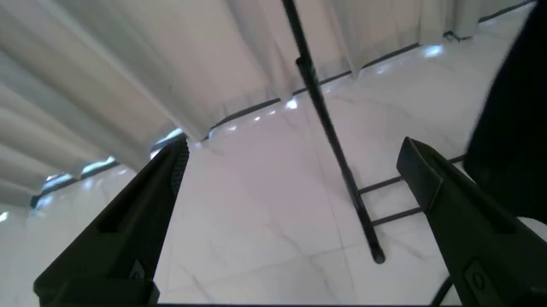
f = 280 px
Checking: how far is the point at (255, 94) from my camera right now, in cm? Roughly 160.4 centimeters.
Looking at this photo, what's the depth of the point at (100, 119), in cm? 147.7 centimeters.
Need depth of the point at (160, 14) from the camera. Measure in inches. Roughly 46.5 inches from the viewpoint.
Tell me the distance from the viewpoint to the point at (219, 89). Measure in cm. Depth: 154.4 centimeters.
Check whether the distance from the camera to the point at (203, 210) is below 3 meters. Yes
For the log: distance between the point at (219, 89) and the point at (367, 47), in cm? Somewhere around 82.0 centimeters.
